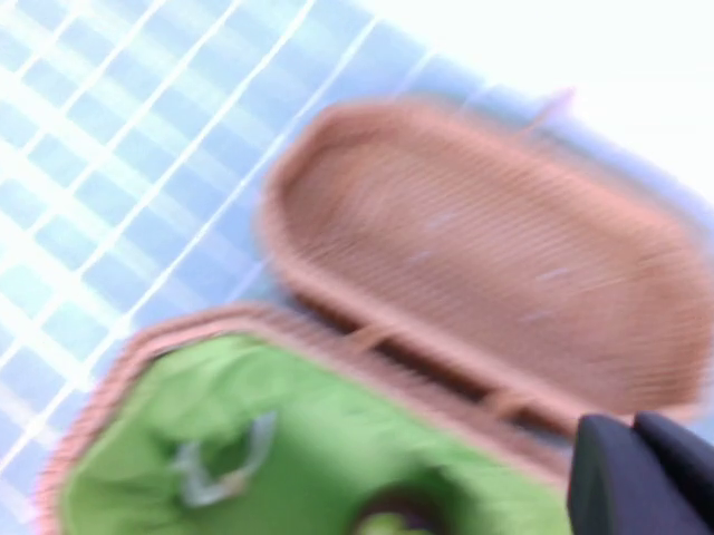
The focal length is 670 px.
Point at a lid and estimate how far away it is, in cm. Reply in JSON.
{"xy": [492, 261], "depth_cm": 47.3}
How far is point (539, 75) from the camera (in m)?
0.502
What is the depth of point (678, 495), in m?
0.088
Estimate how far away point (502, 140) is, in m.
0.482
